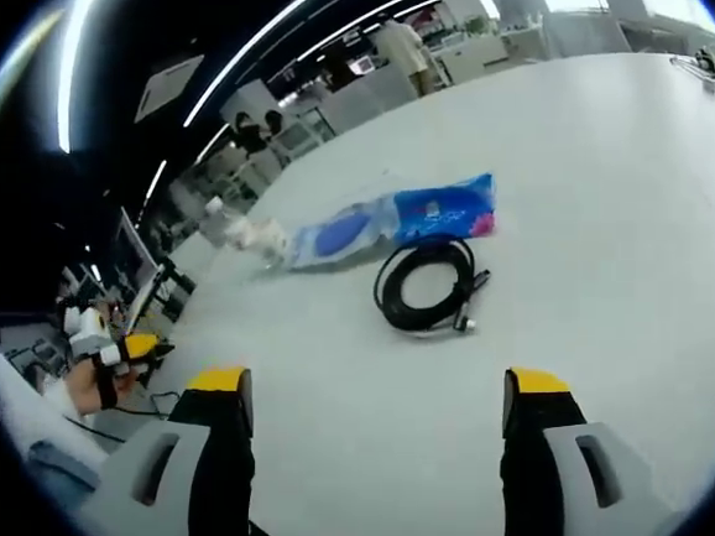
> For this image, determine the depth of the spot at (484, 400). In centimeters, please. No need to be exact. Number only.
16
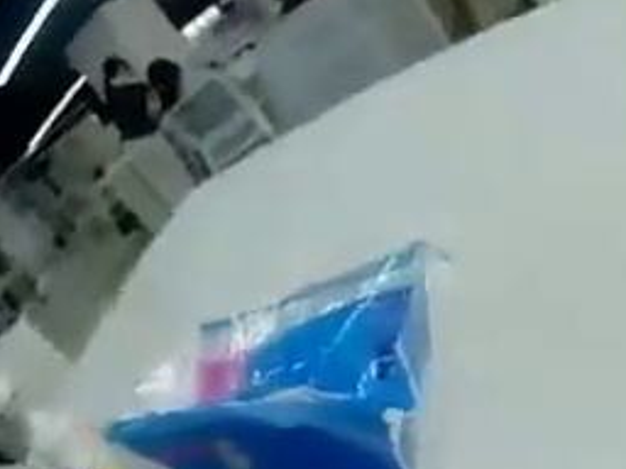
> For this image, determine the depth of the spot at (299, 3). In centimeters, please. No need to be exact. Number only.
245
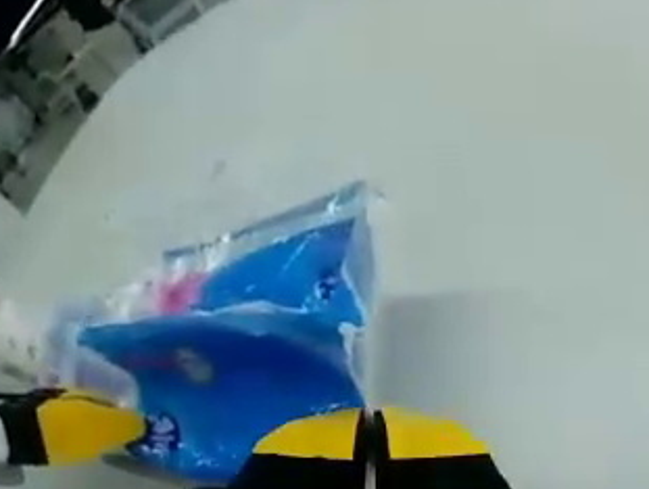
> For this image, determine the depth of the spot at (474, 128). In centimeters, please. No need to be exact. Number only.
23
